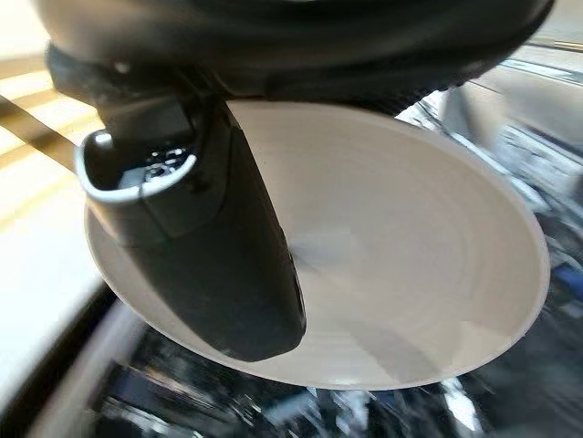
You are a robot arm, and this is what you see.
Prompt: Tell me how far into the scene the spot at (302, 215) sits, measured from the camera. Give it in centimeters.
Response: 13.0 cm

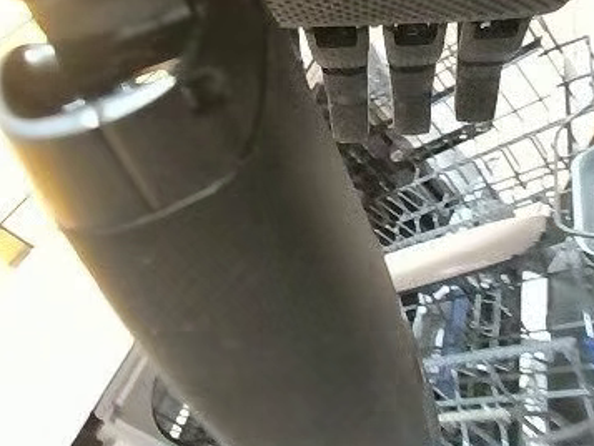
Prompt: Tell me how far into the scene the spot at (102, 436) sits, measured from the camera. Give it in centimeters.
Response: 35.1 cm

